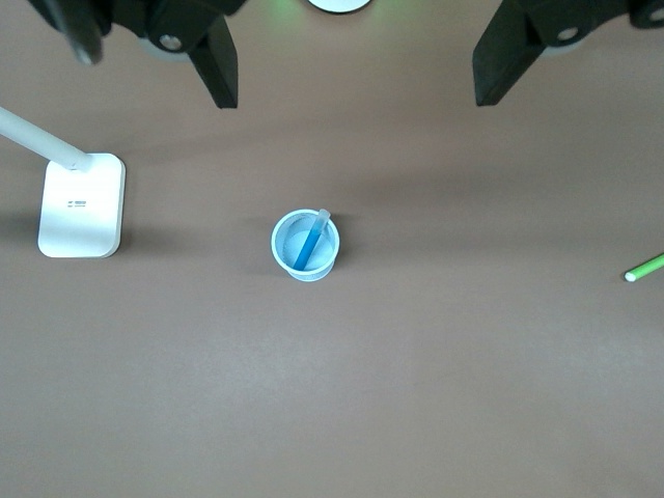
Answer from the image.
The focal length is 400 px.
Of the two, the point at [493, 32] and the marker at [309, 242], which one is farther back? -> marker at [309, 242]
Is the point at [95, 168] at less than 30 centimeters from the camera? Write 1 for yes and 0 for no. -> 0
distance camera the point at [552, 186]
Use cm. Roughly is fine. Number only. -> 65
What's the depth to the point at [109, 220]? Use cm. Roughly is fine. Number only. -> 62
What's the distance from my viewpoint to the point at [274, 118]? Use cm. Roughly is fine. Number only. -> 67
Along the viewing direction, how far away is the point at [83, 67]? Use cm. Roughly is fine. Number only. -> 68
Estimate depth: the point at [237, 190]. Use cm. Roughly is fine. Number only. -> 65
